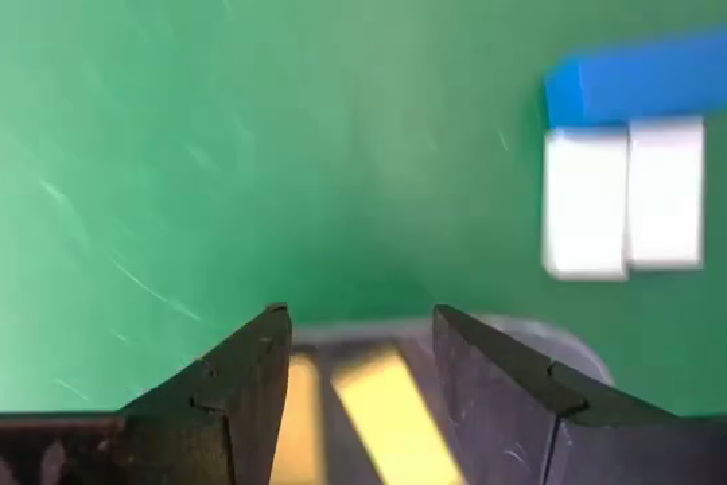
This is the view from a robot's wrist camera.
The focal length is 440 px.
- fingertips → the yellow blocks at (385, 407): 8.9 cm
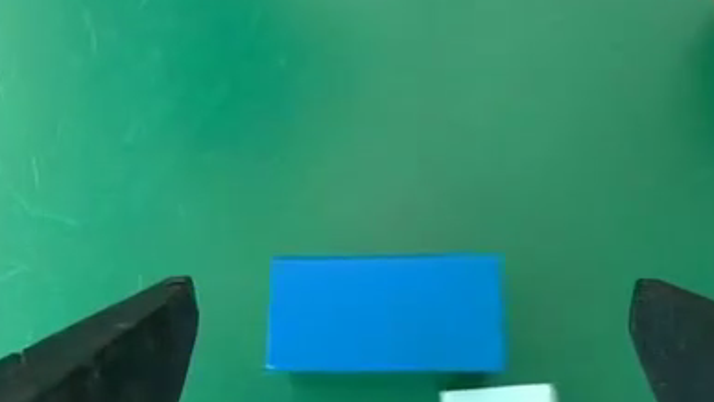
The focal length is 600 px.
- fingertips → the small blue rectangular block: 3.6 cm
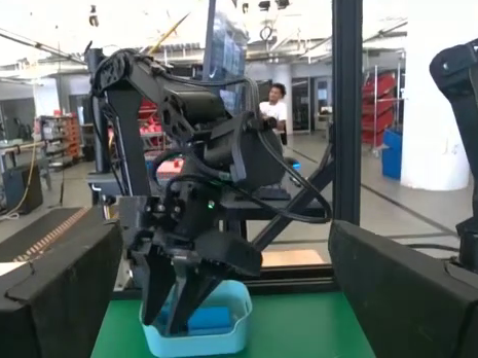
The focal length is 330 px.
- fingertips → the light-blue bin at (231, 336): 38.5 cm
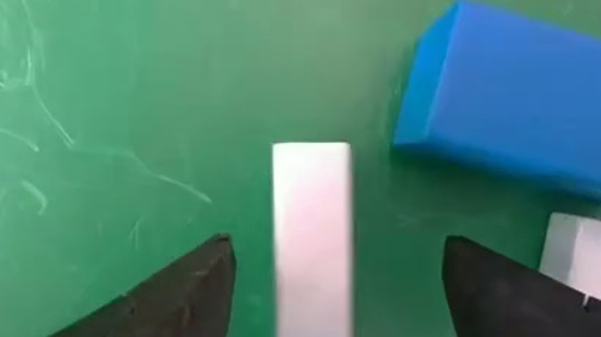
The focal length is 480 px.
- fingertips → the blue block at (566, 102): 5.5 cm
